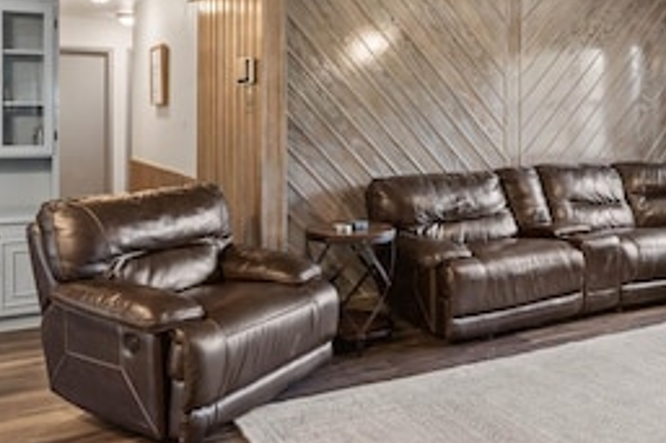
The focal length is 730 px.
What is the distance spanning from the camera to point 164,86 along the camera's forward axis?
6838mm

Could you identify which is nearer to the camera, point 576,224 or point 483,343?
point 483,343

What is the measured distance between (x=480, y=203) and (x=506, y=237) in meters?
0.32

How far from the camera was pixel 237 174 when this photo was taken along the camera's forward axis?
16.3 feet

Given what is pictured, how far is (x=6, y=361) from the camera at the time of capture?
423cm

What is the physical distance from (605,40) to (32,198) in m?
4.99

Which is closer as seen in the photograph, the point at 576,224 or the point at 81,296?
the point at 81,296

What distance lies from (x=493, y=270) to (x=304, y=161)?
4.85 feet

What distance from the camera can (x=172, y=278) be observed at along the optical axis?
3.76 meters

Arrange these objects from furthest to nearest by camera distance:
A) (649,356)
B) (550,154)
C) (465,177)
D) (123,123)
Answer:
(123,123)
(550,154)
(465,177)
(649,356)

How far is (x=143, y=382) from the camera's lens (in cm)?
304

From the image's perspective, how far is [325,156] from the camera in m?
5.08

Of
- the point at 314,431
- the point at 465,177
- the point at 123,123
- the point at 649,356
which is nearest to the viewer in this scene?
the point at 314,431

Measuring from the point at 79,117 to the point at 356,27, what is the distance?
4.75 m

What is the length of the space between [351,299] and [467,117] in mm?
1761

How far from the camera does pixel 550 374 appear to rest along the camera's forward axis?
12.7 ft

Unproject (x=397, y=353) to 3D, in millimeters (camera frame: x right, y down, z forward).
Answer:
(389, 772, 4312)

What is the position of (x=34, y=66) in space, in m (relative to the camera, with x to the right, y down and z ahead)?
(-2.09, -1.10, 5.11)

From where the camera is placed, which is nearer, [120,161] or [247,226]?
[247,226]

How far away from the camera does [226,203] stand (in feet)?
15.2

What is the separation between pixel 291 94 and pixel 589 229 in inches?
99.9

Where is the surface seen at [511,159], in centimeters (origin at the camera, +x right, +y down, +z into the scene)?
(150, -53, 602)

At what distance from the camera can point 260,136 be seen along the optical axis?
15.1 ft
